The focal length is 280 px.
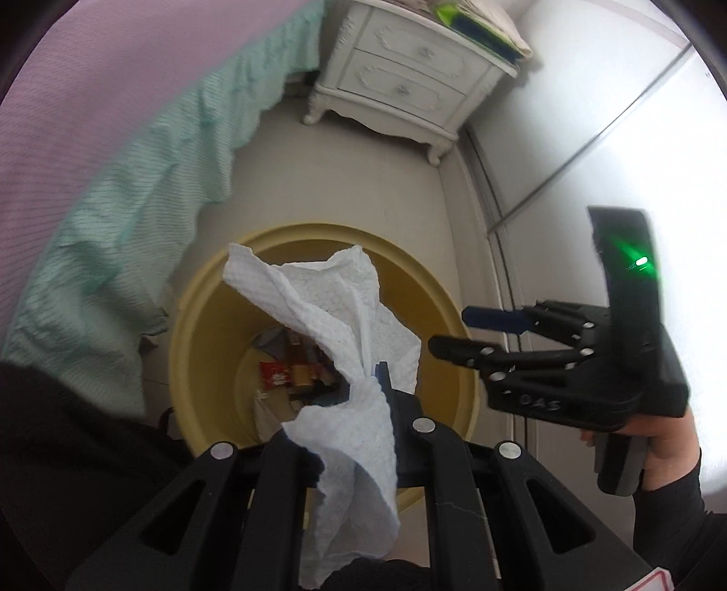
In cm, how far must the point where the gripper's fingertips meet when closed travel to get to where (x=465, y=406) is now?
17.2

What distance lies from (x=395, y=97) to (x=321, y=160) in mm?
291

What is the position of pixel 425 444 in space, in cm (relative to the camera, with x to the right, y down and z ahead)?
(1.7, 4.0, 7.2)

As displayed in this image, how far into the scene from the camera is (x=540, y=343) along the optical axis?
0.466m

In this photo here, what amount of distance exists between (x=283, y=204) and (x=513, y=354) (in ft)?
1.868

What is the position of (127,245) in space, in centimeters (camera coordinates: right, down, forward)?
(-21.0, -5.2, 17.7)

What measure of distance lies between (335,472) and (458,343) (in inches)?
4.92

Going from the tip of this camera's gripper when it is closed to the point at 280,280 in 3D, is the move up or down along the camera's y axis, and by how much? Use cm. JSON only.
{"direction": "up", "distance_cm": 4.6}

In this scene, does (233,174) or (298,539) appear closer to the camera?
(298,539)

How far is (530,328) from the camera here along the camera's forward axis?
17.9cm

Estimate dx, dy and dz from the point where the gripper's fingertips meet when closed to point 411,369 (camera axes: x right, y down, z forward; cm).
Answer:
(2.3, -0.3, 0.2)

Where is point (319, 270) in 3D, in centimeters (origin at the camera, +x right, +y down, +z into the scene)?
(-2.2, -1.6, 12.9)

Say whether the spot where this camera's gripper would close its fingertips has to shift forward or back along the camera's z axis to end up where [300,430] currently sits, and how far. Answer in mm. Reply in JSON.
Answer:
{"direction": "back", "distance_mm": 59}

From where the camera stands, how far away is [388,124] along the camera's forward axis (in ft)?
2.359

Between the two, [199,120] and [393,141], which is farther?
[393,141]

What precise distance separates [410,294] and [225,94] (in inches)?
14.52

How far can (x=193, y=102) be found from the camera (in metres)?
0.202

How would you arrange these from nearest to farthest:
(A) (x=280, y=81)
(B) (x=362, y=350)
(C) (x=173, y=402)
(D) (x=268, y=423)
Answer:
(B) (x=362, y=350), (C) (x=173, y=402), (D) (x=268, y=423), (A) (x=280, y=81)

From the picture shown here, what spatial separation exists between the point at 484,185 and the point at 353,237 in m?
0.584

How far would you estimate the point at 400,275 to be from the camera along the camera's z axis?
296mm

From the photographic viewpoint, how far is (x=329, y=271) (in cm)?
13.0

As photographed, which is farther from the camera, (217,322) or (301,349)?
(301,349)

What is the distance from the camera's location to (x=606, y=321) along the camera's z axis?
13.4 centimetres

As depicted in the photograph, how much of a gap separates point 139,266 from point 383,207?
587mm

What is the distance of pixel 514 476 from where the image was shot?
54mm

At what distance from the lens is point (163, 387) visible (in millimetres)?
365

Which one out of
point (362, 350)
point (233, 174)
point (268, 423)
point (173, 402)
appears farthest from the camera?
point (233, 174)
